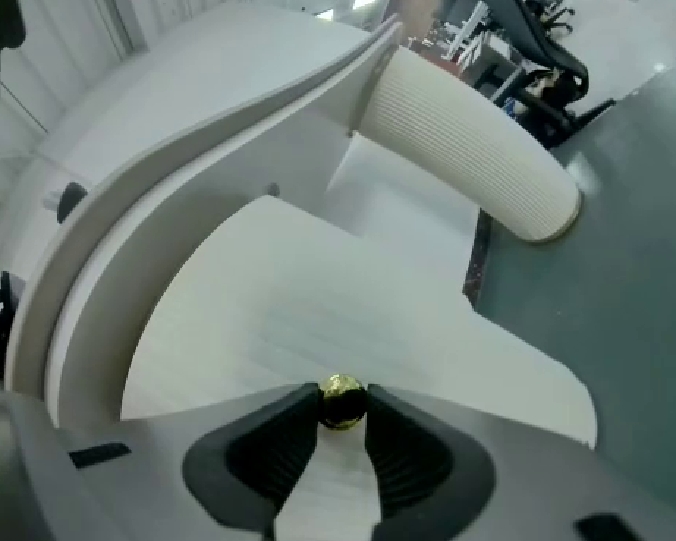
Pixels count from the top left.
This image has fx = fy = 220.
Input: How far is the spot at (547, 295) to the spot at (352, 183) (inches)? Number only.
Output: 30.1
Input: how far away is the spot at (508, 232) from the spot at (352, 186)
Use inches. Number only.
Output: 26.1
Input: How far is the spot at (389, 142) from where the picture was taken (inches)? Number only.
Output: 21.7
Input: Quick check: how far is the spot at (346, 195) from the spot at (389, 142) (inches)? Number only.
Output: 11.5
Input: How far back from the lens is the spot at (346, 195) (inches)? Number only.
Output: 32.1
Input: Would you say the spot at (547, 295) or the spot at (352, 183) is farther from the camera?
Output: spot at (352, 183)
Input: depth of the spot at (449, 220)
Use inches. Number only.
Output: 34.1
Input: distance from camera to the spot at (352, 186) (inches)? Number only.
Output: 32.6
